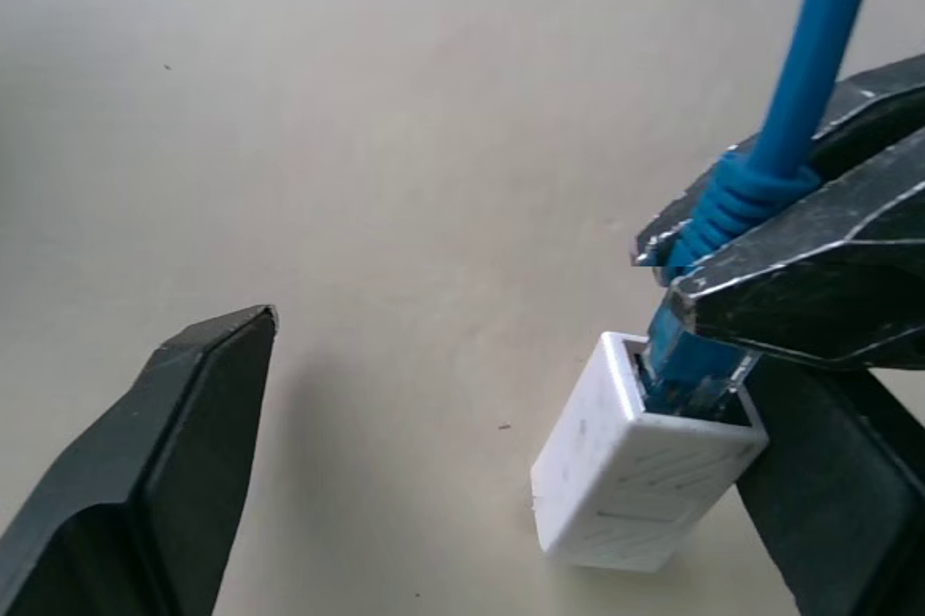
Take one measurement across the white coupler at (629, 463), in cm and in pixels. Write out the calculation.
True size ~ 2.4 cm
Edges: (556, 425), (711, 506)
Apparent size = sqrt((711 - 556)**2 + (506 - 425)**2) = 175 px
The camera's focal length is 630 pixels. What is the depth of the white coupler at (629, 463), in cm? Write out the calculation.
Distance from the camera = focal length * true size / apparent size = 630 * 2.4 / 175 = 8.6 cm
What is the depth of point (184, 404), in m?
0.07
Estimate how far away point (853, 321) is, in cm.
6.2
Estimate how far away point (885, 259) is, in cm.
6.0
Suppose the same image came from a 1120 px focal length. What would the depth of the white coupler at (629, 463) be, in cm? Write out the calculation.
Distance from the camera = focal length * true size / apparent size = 1120 * 2.4 / 175 = 15.4 cm
